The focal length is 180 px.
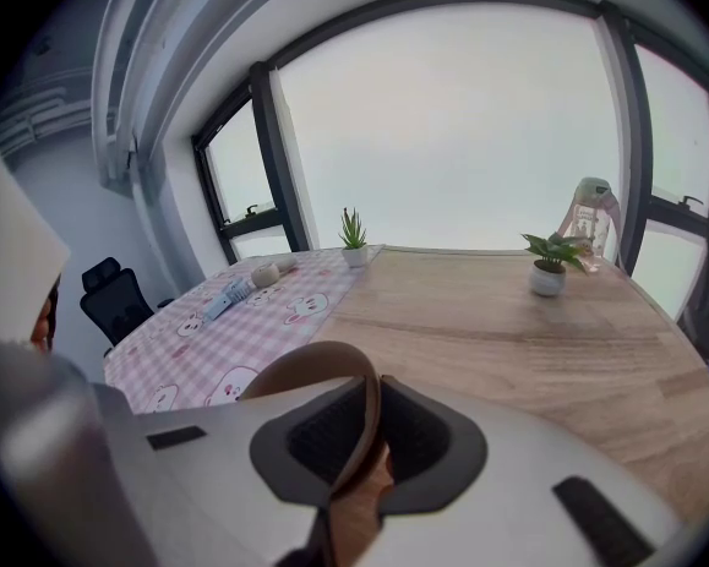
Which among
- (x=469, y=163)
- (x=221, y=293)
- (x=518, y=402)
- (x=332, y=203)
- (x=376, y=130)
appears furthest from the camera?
(x=332, y=203)

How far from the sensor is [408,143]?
0.62 metres

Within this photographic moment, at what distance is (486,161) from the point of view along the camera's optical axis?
512 mm

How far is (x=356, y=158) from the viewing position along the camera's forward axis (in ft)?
2.46

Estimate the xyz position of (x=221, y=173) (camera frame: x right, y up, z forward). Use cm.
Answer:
(-107.4, 86.8, 119.3)

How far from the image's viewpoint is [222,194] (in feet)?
4.29

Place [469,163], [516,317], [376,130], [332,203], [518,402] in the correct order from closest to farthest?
[518,402] → [516,317] → [469,163] → [376,130] → [332,203]

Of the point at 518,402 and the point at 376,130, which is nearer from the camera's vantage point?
the point at 518,402

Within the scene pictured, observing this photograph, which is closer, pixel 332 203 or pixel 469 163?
pixel 469 163

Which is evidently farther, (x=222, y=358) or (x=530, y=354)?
(x=222, y=358)

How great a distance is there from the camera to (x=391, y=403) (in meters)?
0.09

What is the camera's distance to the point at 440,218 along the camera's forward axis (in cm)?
71.0

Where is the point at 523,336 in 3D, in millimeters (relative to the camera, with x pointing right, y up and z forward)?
(197, -62, 161)

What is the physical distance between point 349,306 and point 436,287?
0.502ft

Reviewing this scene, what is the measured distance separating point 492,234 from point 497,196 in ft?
0.51

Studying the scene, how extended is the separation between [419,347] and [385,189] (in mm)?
753

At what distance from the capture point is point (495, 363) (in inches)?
5.83

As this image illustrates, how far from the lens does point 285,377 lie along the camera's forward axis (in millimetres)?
144

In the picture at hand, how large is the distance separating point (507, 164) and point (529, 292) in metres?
0.60

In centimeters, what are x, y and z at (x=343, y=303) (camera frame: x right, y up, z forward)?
(-1.9, -3.4, 32.0)

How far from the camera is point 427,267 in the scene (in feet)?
1.22

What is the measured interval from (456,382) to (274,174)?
1.14 metres

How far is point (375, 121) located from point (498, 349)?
35.15 inches
